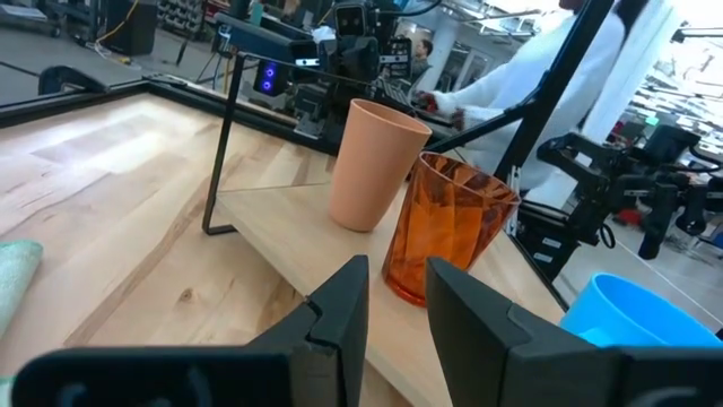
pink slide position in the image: can't see any pink slide
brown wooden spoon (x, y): brown wooden spoon not found
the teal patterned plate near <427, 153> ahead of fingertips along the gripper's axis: can't see any teal patterned plate
